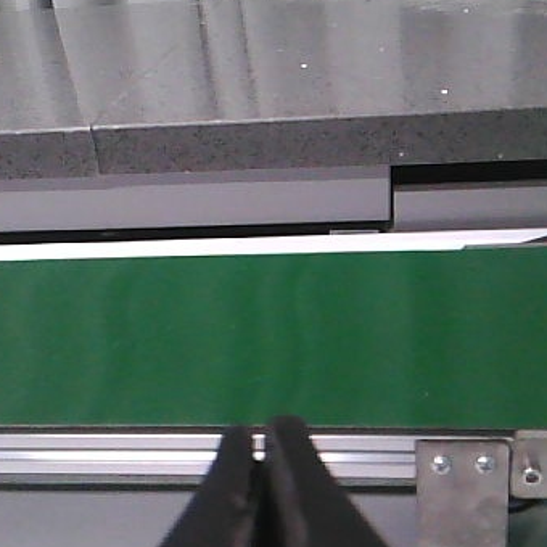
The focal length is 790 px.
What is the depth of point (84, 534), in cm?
35.7
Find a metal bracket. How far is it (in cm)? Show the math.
Location: (462, 473)
Endpoints: (419, 509), (507, 509)
Apparent size = 507 - 419 = 88 px
Real size ≈ 3.2 cm
Depth = focal length × real size / apparent size = 790 × 3.2 / 88 = 28.7 cm
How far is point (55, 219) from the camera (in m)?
0.640
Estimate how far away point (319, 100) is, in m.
0.612
